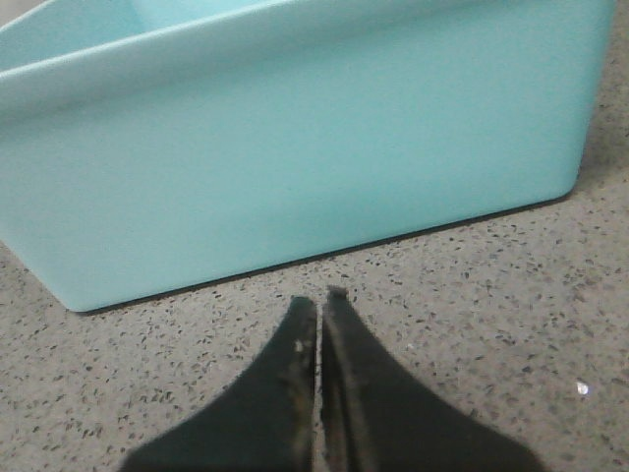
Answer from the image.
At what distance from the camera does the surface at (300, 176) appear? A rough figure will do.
About 17 cm
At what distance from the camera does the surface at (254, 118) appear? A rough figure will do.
About 16 cm
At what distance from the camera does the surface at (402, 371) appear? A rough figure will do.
About 8 cm
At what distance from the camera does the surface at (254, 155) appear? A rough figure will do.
About 17 cm
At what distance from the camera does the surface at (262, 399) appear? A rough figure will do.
About 7 cm
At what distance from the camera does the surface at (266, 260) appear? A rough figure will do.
About 20 cm
